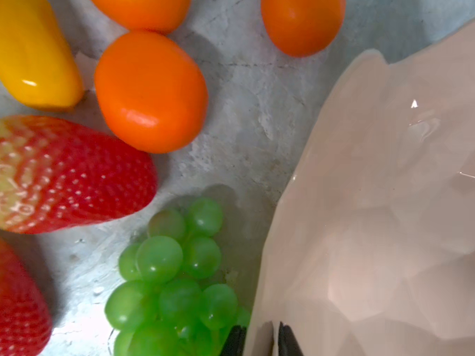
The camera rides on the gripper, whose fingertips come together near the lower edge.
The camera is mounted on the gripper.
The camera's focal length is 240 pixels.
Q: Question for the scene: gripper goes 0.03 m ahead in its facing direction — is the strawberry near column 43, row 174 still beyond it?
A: no
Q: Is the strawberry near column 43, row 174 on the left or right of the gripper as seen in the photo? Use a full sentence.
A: The lateral correction needed for the strawberry near column 43, row 174 is to the left.
